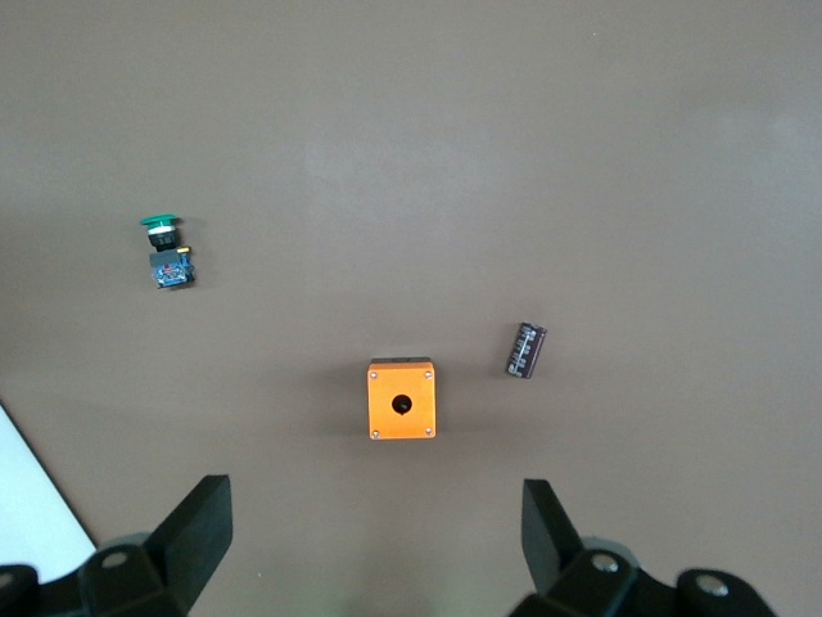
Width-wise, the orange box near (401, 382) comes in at 7.1 cm.
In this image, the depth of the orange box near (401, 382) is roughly 53.8 cm.
